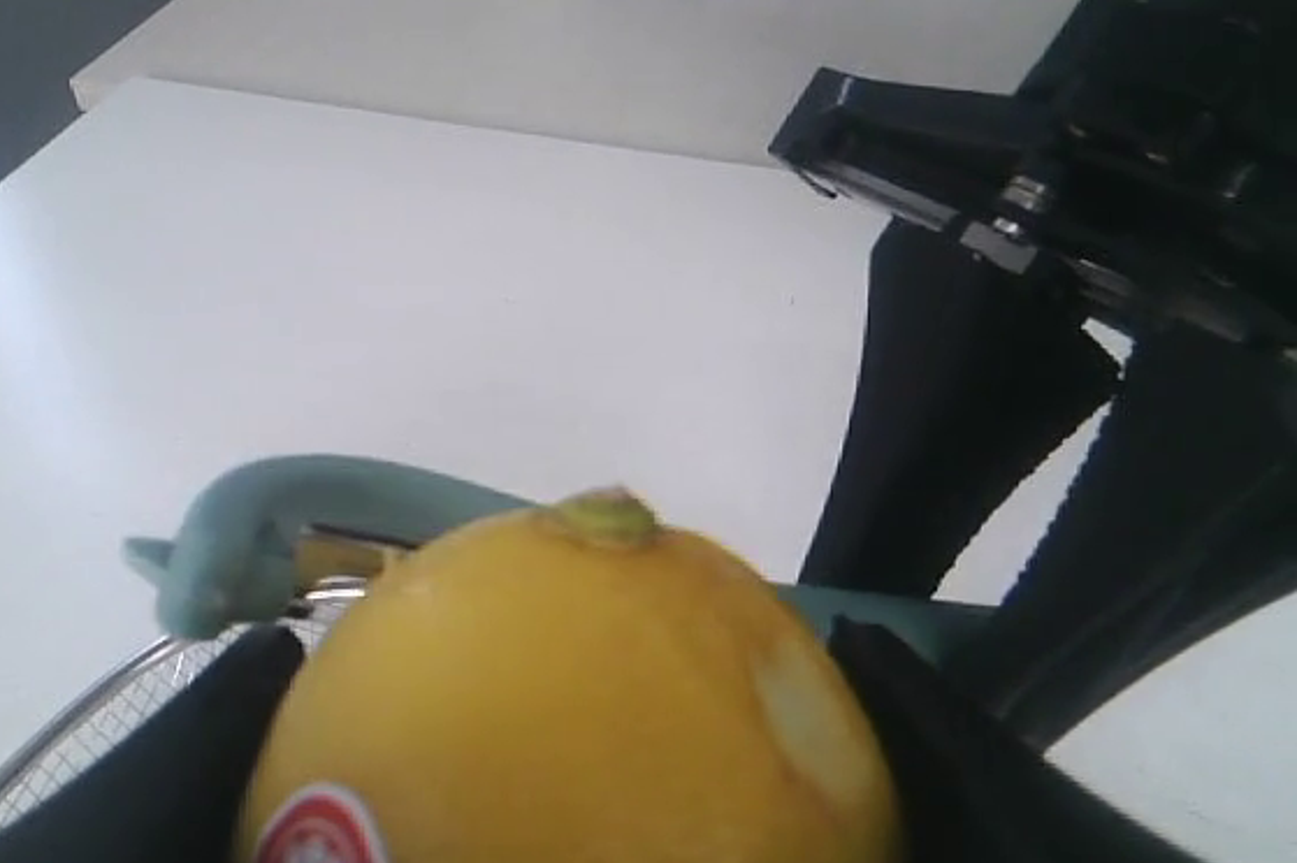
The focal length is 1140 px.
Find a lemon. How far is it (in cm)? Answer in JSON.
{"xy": [571, 771], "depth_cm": 8.2}
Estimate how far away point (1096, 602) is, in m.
0.154
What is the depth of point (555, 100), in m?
0.711
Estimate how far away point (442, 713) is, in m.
0.085
